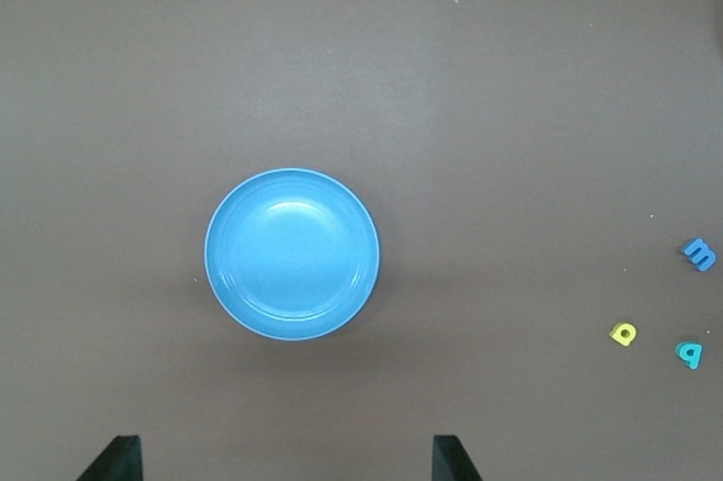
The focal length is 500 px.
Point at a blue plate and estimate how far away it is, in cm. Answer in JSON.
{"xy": [292, 241], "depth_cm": 57.2}
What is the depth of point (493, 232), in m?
0.574
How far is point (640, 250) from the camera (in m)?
0.575
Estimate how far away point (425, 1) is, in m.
0.532
